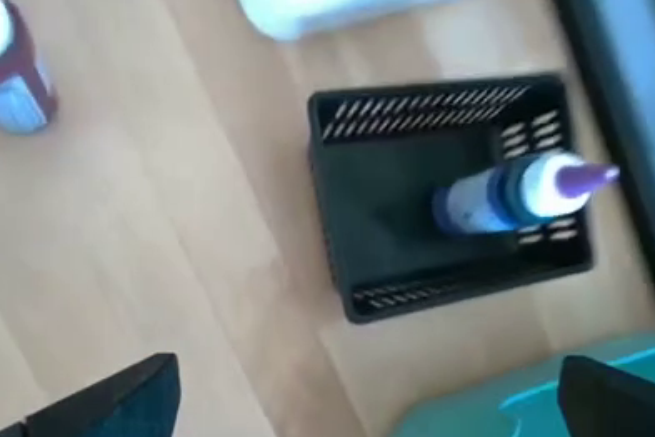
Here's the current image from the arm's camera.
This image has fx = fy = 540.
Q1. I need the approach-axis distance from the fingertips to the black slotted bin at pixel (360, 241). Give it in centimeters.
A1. Approx. 21.4 cm

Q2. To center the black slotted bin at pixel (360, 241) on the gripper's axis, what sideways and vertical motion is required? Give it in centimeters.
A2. Right 1.0 cm, down 3.2 cm

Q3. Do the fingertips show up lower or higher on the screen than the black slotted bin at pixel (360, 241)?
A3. Lower

